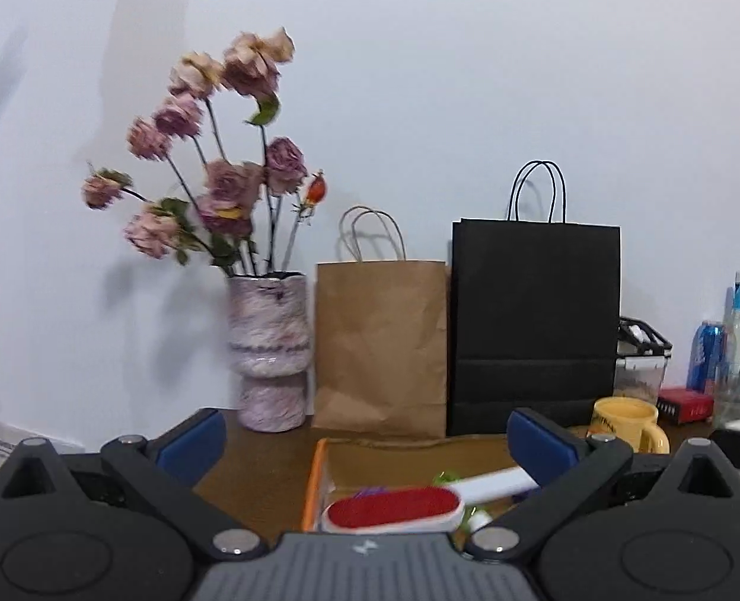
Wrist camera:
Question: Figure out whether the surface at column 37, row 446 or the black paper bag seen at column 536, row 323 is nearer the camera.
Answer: That would be the surface at column 37, row 446.

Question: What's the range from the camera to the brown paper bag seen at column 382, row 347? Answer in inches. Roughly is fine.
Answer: It's roughly 26 inches from the lens.

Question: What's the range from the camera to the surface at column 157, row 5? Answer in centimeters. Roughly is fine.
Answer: Around 71 centimeters.

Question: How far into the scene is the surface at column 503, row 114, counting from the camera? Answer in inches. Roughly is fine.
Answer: Roughly 27 inches.

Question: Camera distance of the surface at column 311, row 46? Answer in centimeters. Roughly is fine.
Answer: Its depth is about 70 centimeters.

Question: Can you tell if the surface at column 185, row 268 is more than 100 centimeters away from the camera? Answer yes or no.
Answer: no

